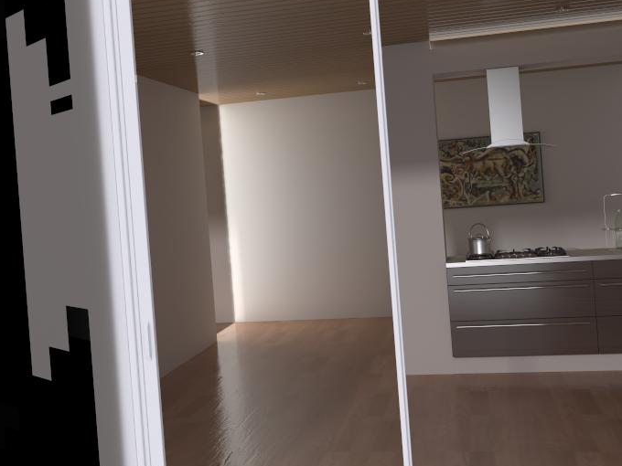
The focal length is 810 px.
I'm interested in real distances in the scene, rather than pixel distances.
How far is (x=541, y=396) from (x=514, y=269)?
105 cm

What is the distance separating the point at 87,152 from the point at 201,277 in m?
5.08

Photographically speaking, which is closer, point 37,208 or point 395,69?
point 37,208

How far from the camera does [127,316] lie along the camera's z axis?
3.47 meters

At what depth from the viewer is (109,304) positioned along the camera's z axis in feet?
11.4

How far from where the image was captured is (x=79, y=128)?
11.3ft

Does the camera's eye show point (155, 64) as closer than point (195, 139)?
Yes

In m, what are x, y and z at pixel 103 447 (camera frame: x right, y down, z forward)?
(-0.90, 0.93, 3.53)

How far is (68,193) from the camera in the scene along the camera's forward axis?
348cm

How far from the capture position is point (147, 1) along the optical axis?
176 inches

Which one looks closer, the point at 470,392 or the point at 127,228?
the point at 127,228

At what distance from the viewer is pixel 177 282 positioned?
777cm

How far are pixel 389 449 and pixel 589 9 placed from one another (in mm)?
3353

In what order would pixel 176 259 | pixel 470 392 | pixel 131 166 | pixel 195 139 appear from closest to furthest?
pixel 131 166
pixel 470 392
pixel 176 259
pixel 195 139

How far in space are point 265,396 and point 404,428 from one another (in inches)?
125

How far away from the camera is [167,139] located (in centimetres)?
771

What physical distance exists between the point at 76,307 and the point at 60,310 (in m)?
0.08

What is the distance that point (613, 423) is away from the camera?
5.14 meters

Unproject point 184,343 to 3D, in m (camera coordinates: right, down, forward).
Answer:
(-1.23, 1.06, 7.85)

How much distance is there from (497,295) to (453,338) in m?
0.49

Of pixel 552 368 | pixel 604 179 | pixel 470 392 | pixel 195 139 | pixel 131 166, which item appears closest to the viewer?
pixel 131 166

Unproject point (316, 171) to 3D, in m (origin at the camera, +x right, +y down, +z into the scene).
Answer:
(0.07, -0.74, 9.74)

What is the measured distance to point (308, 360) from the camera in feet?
24.8
